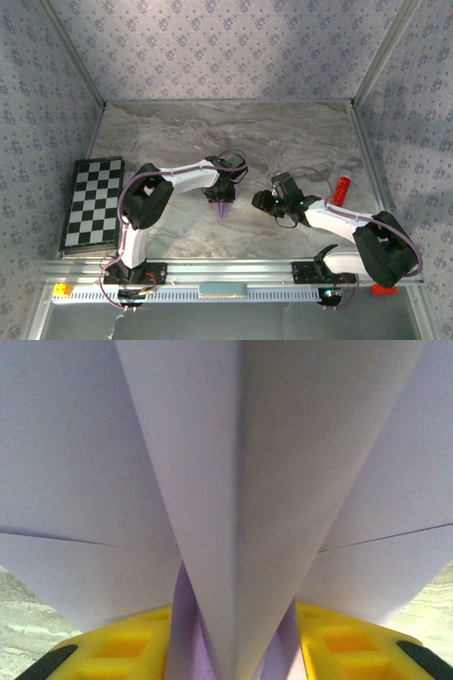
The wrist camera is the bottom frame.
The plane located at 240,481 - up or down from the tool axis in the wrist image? up
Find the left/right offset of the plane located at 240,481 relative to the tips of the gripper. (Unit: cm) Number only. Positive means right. 0.1
